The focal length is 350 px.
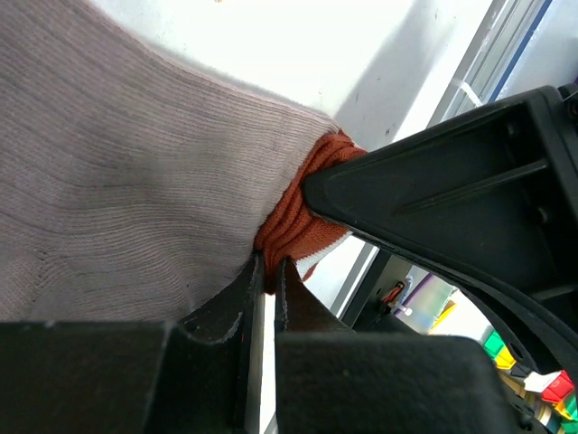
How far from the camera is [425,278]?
382 mm

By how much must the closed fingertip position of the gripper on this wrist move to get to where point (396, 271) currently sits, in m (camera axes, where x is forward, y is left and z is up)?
(0.136, -0.094, -0.025)

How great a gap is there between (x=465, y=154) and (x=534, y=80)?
0.973ft

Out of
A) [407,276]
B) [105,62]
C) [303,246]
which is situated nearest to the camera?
[105,62]

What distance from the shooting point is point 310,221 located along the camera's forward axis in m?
0.14

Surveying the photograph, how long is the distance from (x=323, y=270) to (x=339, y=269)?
2.2 cm

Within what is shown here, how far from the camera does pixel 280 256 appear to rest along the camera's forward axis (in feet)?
0.45

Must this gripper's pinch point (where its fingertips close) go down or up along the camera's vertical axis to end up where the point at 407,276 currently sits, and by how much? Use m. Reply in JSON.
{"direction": "down", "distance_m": 0.036}

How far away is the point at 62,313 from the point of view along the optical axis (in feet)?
0.32

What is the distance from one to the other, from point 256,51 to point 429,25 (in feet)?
0.34

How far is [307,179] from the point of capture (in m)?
0.13

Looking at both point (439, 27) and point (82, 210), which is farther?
point (439, 27)

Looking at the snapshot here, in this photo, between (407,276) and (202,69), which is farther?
(407,276)

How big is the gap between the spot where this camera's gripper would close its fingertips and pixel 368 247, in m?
0.12

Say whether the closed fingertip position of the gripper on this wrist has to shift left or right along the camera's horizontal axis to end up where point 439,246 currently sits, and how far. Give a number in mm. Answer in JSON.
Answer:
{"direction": "right", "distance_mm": 58}

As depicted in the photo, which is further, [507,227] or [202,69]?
[507,227]

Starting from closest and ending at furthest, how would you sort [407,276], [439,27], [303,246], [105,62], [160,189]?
[105,62] < [160,189] < [303,246] < [439,27] < [407,276]

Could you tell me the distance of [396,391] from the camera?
0.099ft

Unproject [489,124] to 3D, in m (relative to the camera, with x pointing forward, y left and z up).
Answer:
(0.120, -0.069, 0.033)

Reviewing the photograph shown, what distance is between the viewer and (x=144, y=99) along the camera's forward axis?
0.275 feet

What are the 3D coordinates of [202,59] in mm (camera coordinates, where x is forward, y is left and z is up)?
(92, 22, 42)

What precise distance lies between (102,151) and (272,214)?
6.7 centimetres

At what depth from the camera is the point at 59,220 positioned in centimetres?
8.5

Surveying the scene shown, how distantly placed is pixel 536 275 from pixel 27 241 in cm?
14.7

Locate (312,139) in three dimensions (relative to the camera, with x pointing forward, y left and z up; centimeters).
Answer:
(13.2, -0.9, 3.0)

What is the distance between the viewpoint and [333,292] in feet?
0.81

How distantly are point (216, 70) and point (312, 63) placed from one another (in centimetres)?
4.0
